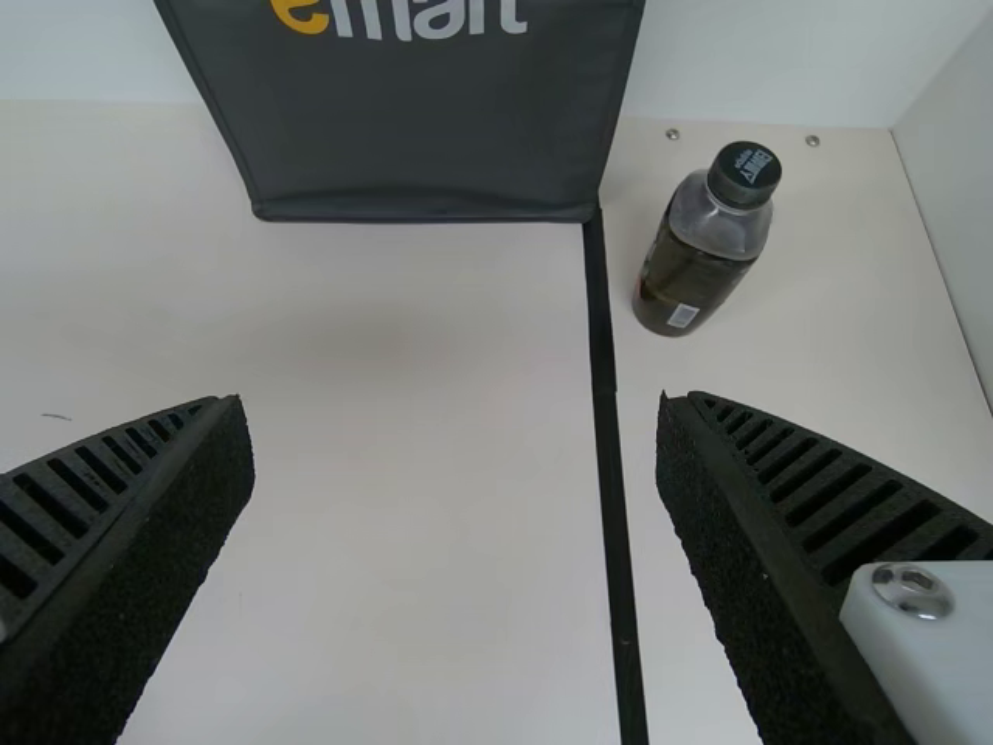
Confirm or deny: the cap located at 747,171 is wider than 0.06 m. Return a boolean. false
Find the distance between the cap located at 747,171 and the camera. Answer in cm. about 35.5 cm
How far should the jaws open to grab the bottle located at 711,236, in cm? about 6.4 cm
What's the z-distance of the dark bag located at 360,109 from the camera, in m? about 0.416 m
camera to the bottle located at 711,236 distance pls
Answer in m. about 0.381 m
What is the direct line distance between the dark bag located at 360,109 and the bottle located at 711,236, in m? about 0.250 m
